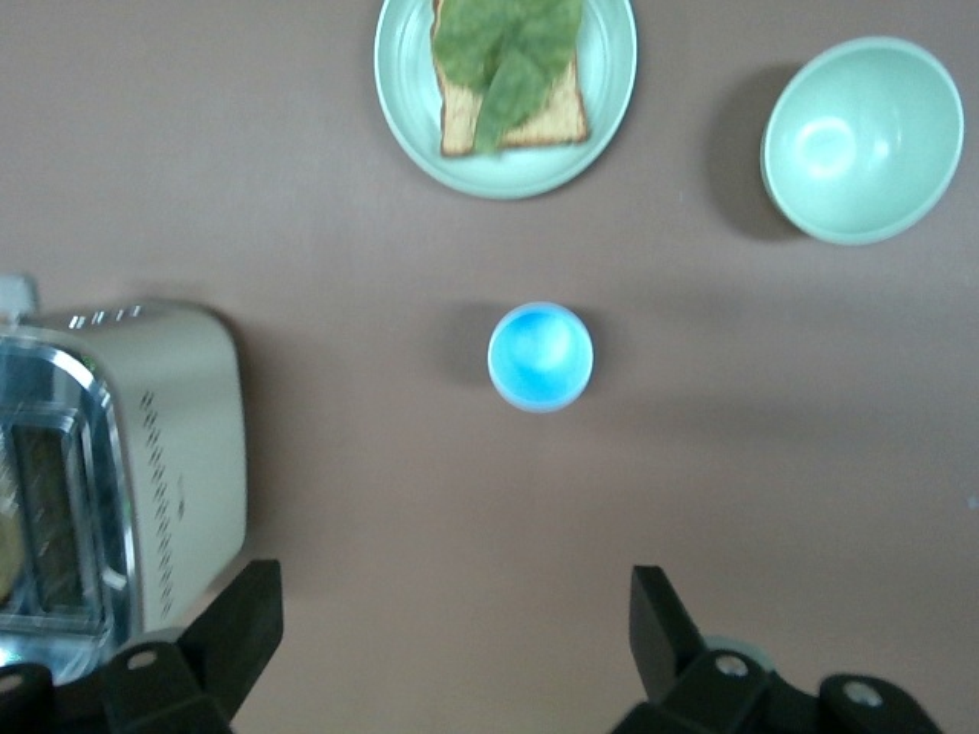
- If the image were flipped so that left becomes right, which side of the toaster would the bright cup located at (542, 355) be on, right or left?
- Left.
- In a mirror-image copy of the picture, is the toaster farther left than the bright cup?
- No.
